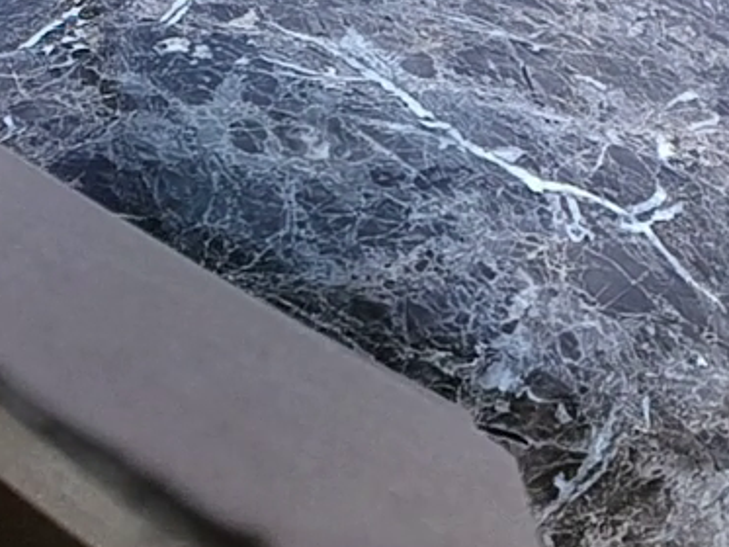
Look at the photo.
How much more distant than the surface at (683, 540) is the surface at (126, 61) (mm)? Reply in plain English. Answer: Approximately 93 mm.
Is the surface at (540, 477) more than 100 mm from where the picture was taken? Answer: yes
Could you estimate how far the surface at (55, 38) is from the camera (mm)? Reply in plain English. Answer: Its depth is about 286 mm.
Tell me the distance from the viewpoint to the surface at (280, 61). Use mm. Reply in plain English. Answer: Somewhere near 282 mm.
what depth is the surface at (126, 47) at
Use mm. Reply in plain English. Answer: 283 mm.
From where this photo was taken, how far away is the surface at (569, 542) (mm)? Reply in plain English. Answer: 185 mm or so.
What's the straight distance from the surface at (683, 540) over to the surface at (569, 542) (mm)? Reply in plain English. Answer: 40 mm
